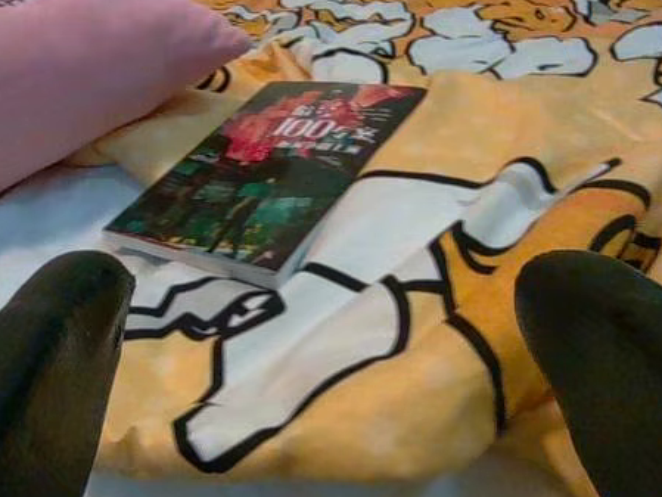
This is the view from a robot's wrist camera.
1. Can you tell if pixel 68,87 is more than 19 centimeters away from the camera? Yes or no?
Yes
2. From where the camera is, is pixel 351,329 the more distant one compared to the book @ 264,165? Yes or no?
No
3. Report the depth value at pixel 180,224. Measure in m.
The depth is 0.352 meters.
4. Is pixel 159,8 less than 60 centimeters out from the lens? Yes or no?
Yes
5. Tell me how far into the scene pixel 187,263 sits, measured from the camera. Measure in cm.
That's 32.9 centimeters.
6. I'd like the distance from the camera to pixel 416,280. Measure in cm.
Its depth is about 25.2 centimeters.
